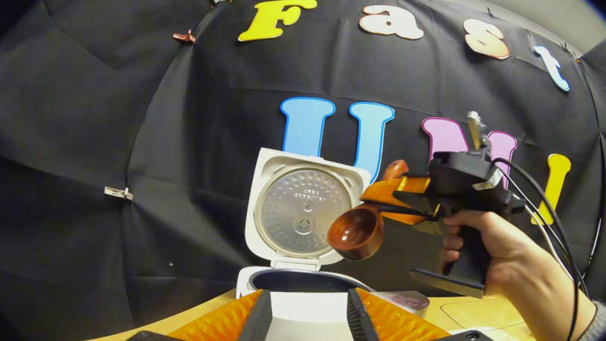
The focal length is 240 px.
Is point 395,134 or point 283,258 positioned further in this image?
point 395,134

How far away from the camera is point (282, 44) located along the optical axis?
0.73 meters

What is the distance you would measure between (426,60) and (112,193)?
42.67 inches

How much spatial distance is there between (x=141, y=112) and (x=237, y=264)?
665 mm

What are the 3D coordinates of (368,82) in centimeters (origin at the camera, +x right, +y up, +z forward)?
(19.5, 30.7, 65.8)

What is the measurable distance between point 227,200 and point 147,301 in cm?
48.6

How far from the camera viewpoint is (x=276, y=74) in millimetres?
714

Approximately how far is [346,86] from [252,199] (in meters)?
0.48

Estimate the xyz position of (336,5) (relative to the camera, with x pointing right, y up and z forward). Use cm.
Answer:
(12.3, 74.0, 71.5)

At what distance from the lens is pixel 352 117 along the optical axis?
0.66m

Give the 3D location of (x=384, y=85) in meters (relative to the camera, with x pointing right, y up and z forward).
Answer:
(0.241, 0.297, 0.648)

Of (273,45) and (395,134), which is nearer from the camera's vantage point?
(395,134)

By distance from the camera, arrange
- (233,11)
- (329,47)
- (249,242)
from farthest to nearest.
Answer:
(233,11) → (329,47) → (249,242)

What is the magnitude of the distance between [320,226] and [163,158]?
0.59 meters

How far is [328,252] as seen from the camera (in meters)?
0.47

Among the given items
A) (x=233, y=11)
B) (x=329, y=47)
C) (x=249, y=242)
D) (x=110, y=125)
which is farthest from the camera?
(x=233, y=11)

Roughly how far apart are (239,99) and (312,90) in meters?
0.24

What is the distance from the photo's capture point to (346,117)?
658 millimetres

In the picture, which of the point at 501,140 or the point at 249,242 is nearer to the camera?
the point at 249,242

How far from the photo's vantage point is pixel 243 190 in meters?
0.70

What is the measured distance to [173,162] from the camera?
2.376 ft

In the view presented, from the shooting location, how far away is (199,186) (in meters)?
0.73

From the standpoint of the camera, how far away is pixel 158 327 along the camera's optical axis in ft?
0.79
